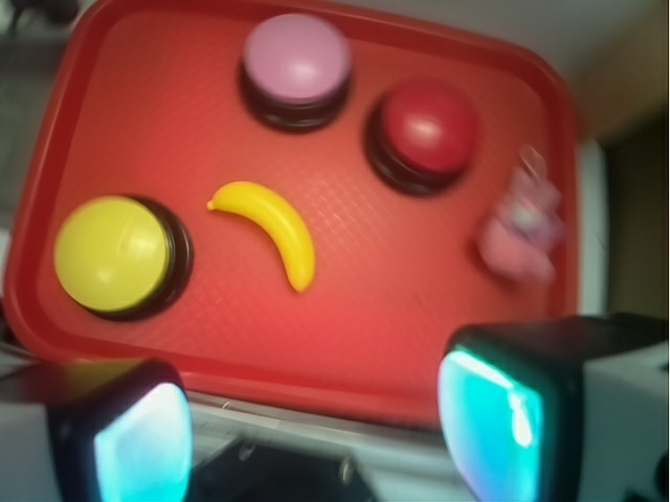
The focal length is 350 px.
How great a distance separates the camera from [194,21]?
0.864ft

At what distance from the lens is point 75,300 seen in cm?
20.7

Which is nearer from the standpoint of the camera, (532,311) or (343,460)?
(343,460)

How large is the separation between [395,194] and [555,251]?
13.3 cm

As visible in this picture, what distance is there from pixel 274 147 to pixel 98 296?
6.08 inches

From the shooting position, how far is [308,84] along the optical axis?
0.234m

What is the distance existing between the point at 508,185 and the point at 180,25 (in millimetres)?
291

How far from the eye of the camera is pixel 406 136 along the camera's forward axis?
0.232 metres

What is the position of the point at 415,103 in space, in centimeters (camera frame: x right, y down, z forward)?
(6.6, -10.5, 23.3)

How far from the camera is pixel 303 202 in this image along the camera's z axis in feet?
0.823

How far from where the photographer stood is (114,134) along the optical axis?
245mm

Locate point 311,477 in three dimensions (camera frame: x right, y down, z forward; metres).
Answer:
(-0.004, 0.129, 0.196)

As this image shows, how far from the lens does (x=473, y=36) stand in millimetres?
274

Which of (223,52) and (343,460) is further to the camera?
(223,52)

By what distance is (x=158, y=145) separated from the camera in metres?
0.248

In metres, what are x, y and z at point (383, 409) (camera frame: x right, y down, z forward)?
(0.043, 0.101, 0.224)

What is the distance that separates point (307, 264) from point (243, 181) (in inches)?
3.09

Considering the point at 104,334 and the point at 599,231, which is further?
the point at 599,231

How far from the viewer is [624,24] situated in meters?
0.227

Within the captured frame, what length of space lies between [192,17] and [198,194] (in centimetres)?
14.9

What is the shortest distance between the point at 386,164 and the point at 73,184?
0.738 feet
